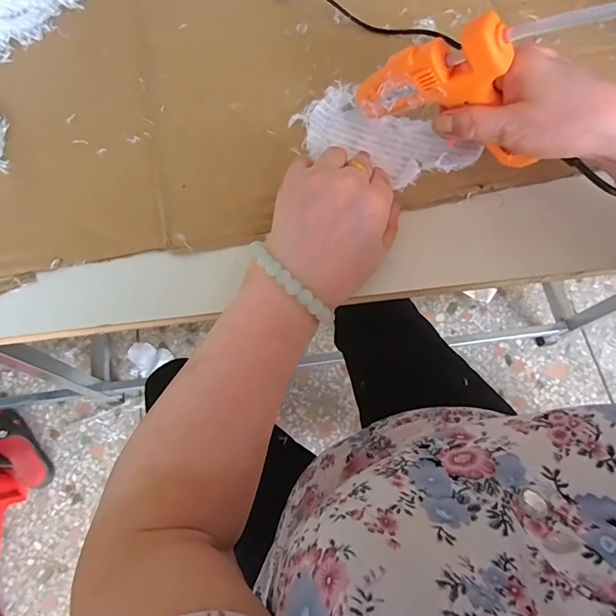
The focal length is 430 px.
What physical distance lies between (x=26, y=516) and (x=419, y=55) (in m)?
1.21

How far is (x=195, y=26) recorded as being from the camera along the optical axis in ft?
1.32

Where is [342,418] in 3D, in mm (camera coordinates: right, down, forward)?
(85, 277, 1087)

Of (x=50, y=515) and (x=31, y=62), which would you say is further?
(x=50, y=515)

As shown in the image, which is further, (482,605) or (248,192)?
(248,192)

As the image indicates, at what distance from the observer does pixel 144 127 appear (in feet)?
1.19

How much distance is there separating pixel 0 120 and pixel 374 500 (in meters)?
0.39

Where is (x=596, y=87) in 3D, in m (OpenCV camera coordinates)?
(0.177, -0.136, 0.273)

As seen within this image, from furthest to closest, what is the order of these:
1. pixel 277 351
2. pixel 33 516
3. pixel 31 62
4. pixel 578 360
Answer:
pixel 578 360 → pixel 33 516 → pixel 31 62 → pixel 277 351

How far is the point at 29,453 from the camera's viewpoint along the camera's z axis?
0.99 m

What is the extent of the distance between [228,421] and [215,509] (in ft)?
0.16

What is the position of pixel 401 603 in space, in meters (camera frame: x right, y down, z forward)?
(0.033, 0.107, 0.157)

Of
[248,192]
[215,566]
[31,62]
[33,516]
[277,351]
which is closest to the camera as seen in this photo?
[215,566]

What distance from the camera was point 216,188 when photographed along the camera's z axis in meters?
0.34

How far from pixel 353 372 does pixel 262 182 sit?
307 mm

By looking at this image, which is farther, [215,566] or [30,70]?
[30,70]

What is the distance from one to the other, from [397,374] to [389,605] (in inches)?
14.91

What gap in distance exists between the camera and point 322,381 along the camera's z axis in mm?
1116

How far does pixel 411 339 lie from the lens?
1.788ft

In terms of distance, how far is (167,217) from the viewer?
333 millimetres

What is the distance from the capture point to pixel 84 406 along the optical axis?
1.07 meters

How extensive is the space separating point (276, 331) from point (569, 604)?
0.18 metres

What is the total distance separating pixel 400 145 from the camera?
0.36m
